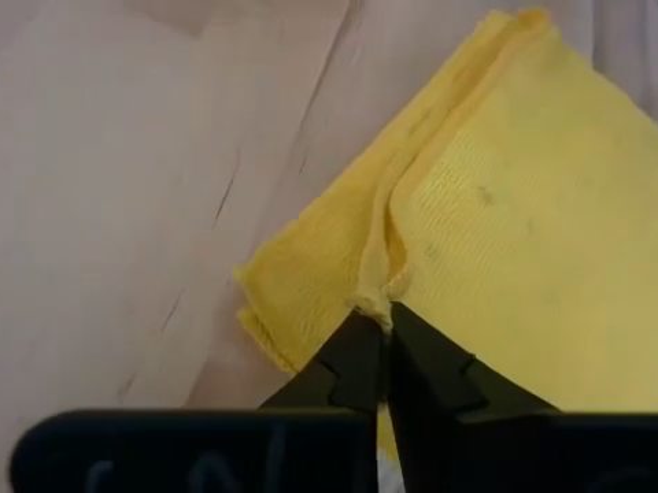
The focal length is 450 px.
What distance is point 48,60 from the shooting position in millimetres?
137

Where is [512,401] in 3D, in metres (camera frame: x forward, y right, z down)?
(0.059, 0.025, 0.021)

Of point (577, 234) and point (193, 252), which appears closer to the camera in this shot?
point (193, 252)

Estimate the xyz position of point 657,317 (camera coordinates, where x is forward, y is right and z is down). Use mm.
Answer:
(182, 140, 30)

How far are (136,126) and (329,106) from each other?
0.07 m

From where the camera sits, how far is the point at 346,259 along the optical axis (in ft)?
0.42

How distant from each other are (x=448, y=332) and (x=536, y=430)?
0.356 ft

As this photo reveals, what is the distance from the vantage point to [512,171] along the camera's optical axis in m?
0.18

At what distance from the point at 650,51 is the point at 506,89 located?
0.15m

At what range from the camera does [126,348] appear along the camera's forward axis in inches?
4.60

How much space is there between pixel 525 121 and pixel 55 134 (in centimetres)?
17.5

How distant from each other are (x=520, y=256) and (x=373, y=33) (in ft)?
0.36

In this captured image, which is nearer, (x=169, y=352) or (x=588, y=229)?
(x=169, y=352)

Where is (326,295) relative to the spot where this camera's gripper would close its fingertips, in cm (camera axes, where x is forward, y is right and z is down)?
(1.6, -1.5, -0.7)

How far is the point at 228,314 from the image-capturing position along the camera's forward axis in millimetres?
128

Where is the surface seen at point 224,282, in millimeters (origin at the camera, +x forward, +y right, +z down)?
(131, -31, 11)

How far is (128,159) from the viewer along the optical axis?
13.4 cm

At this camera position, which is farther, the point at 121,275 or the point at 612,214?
the point at 612,214

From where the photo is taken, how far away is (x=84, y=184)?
128mm

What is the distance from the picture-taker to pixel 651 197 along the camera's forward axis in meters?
0.20

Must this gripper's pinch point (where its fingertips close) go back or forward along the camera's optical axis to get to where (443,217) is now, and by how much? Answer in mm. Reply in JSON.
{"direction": "forward", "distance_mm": 47}

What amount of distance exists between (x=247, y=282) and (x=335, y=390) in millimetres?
68

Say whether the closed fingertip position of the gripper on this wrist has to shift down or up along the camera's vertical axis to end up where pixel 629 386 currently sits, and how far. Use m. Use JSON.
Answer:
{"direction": "down", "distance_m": 0.034}

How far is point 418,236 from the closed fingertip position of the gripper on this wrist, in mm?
49

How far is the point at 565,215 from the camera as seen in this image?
0.18 metres
